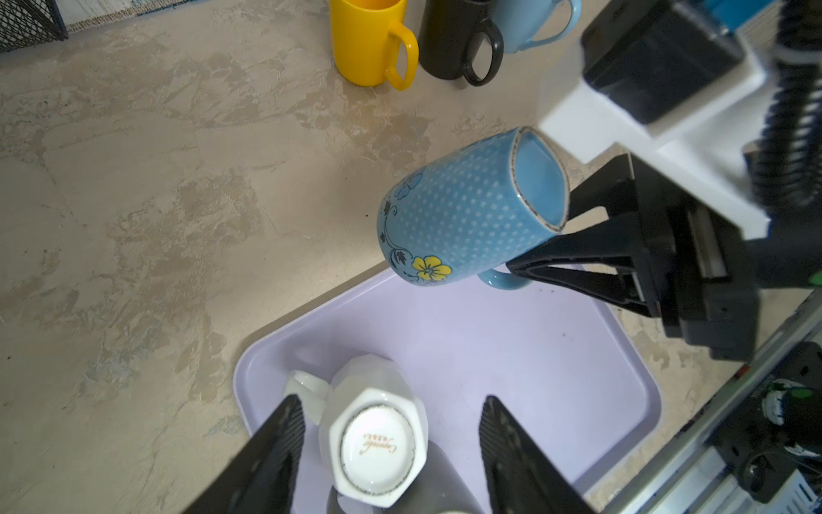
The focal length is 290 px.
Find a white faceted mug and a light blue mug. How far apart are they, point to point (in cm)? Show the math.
White faceted mug: pixel (366, 411), depth ~ 17.3 cm
Light blue mug: pixel (480, 206), depth ~ 13.5 cm
Gap across the image ~ 12.4 cm
Depth gap = 17.3 - 13.5 = 3.8 cm
Total distance = sqrt(gap across the image**2 + depth gap**2) = sqrt(12.4**2 + 3.8**2) = 13.0 cm
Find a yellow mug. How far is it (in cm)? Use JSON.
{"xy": [369, 31], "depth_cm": 28.9}
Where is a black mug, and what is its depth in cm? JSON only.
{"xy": [458, 22], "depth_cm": 31.3}
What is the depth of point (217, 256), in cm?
29.2
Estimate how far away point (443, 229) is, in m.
0.148
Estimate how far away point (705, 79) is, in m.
0.079
